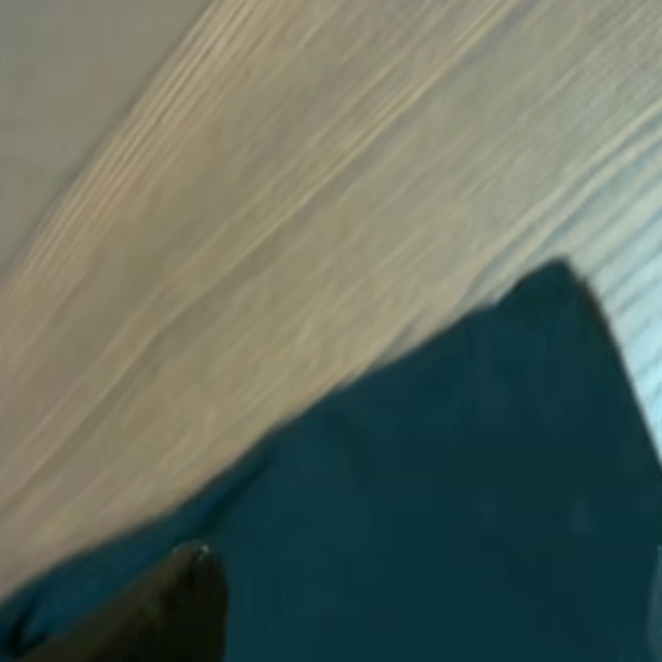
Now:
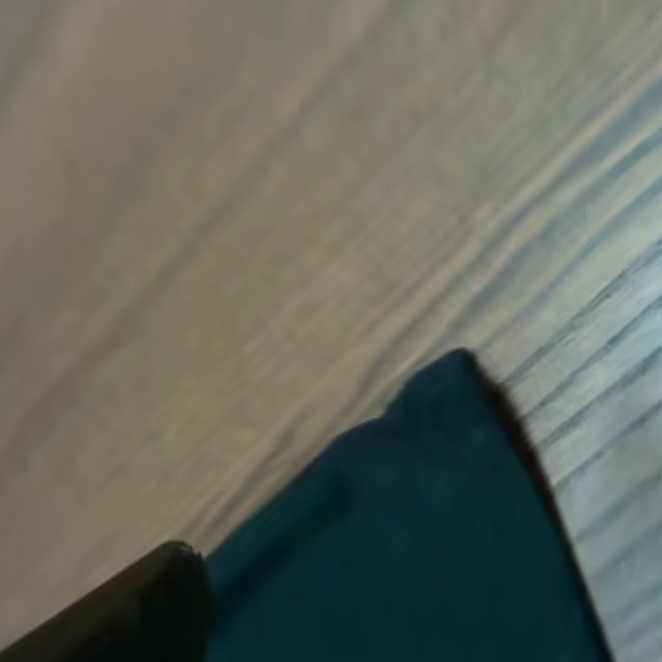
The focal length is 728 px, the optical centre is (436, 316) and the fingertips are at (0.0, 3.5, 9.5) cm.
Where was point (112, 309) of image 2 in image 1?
[250, 244]
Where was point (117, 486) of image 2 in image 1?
[250, 382]
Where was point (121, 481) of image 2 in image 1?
[254, 378]
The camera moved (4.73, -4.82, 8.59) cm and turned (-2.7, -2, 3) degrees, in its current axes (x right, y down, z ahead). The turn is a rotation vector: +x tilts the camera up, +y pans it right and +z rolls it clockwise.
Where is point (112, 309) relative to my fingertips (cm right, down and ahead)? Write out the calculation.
Same point in image 1: (250, 244)
Lens distortion: small
Without the rotation = (250, 244) rotated by (2.7, 2, -3) degrees = (272, 219)
Disparity in x = 272 - 112 = 160 px
Pixels from centre = 272 - 436 = -164 px
Depth = (focal length × move right - pixels from centre × move ahead) / disparity = (728 × 4.73 - (-164) × 8.59) / 160 = (3443.44 - (-1408.76)) / 160 = 4852.2 / 160 = 30.3 cm
Right of the camera = (x - centre x) × depth / focal length = (112 - 436) × 30.3 / 728 = -13.5 cm
Down from the camera = (y - centre y) × depth / focal length = (309 - 316) × 30.3 / 728 = -0.3 cm
From the fingertips = (right, down, depth) - fingertips = (-13.5, -0.3, 30.3) - (0.0, 3.5, 9.5) = (-13.5, -3.8, 20.8) cm
Between the fingers? no
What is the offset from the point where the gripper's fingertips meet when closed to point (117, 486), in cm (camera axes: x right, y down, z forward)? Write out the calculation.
Same point in image 1: (250, 382)
Lens distortion: small
Without the rotation = (250, 382) rotated by (2.7, 2, -3) degrees = (280, 356)
Disparity in x = 280 - 117 = 163 px
Pixels from centre = 280 - 436 = -156 px
Depth = (focal length × move right - pixels from centre × move ahead) / disparity = (728 × 4.73 - (-156) × 8.59) / 163 = (3443.44 - (-1340.04)) / 163 = 4783.48 / 163 = 29.3 cm
Right of the camera = (x - centre x) × depth / focal length = (117 - 436) × 29.3 / 728 = -12.8 cm
Down from the camera = (y - centre y) × depth / focal length = (486 - 316) × 29.3 / 728 = 6.8 cm
From the fingertips = (right, down, depth) - fingertips = (-12.8, 6.8, 29.3) - (0.0, 3.5, 9.5) = (-12.8, 3.3, 19.8) cm
Between the fingers? no
